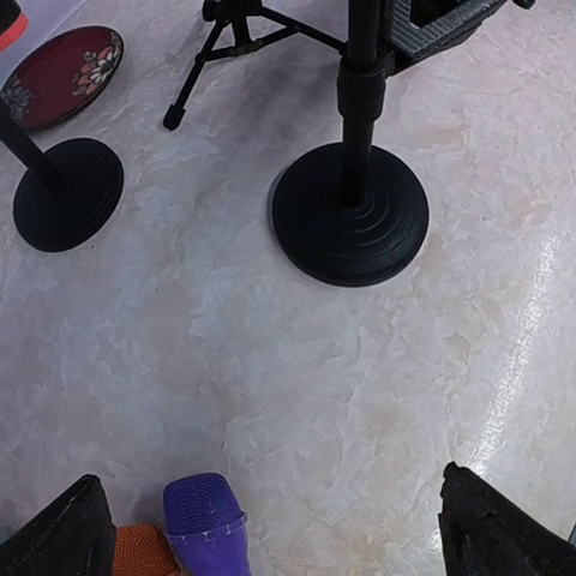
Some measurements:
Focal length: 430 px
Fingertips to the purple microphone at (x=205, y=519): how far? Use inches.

I estimate 5 in.

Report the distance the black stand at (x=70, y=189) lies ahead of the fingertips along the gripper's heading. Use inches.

Close to 10 in.

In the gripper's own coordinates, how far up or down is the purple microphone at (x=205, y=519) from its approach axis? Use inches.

You'd move 5 in down.

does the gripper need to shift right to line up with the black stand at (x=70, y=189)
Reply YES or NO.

NO

